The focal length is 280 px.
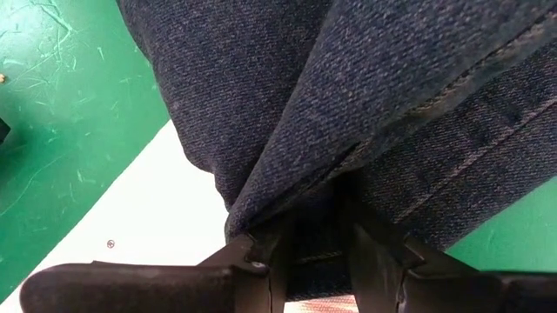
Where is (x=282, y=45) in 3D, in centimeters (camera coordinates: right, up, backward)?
(0.1, 4.2, -10.3)

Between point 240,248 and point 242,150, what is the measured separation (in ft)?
0.137

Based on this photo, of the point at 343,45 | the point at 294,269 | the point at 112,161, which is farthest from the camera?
the point at 112,161

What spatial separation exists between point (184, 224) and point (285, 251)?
7.5 centimetres

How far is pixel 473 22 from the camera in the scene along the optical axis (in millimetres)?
61

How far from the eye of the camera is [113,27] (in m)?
0.156

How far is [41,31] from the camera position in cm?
16.6

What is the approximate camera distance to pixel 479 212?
0.095 metres

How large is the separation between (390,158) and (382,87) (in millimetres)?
39

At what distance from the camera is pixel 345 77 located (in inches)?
2.77

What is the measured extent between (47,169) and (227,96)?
0.130 meters

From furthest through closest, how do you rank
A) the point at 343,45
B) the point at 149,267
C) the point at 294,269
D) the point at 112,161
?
the point at 112,161
the point at 294,269
the point at 343,45
the point at 149,267

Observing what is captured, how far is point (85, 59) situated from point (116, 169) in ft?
0.219

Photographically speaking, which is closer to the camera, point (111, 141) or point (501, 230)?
point (501, 230)

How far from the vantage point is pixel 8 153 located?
0.165 meters

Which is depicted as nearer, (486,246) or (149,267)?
(149,267)

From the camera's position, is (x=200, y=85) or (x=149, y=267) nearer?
(x=149, y=267)

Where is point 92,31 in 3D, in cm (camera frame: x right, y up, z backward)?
(-10.7, 7.3, -15.8)

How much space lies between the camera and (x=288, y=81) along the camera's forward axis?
0.102 meters

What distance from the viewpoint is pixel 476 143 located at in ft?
0.316

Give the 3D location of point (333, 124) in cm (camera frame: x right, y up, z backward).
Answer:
(1.4, 0.9, -7.2)

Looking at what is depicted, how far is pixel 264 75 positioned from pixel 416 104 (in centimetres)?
5.3

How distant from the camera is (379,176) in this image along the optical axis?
3.91 inches
